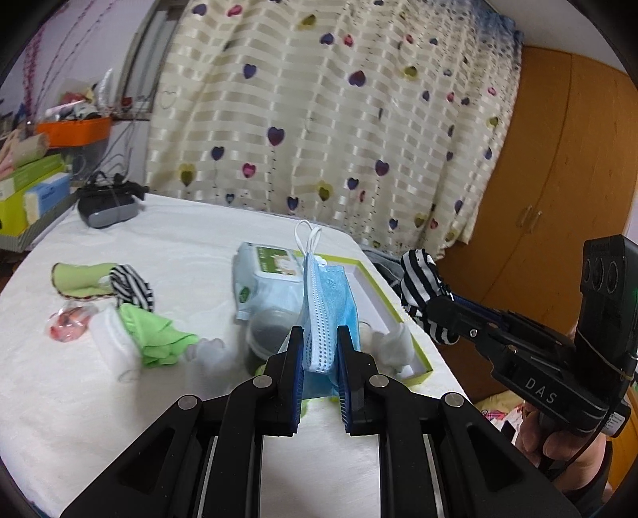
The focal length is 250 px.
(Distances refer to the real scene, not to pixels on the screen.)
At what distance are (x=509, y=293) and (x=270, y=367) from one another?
1.04 metres

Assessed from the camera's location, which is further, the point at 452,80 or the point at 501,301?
the point at 501,301

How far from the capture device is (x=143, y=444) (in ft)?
0.14

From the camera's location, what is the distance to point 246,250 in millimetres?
359

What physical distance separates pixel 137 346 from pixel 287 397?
21.8cm

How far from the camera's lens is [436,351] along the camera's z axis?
1.282 feet

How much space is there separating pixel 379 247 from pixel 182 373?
0.98 m

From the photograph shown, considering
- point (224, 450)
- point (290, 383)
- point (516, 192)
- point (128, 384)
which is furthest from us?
point (516, 192)

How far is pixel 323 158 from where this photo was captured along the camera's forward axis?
30.73 inches

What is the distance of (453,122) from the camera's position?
771 millimetres

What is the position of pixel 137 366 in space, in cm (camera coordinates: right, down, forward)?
(-18.5, 9.8, 18.6)

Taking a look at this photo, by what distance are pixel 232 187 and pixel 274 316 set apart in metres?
0.60

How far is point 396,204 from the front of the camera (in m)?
0.96

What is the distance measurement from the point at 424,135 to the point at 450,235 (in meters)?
0.47

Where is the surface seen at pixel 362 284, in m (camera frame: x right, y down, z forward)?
(0.087, 0.028, 0.488)

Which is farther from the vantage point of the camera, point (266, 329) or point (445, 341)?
point (266, 329)

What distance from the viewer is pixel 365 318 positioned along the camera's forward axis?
1.336ft

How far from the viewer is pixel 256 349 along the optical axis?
0.22 metres

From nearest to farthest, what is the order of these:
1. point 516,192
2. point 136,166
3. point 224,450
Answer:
point 224,450 < point 136,166 < point 516,192

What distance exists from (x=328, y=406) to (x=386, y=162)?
887 millimetres

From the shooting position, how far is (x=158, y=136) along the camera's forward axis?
0.49m

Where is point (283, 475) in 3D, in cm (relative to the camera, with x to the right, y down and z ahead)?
(-3.3, 18.9, 16.7)
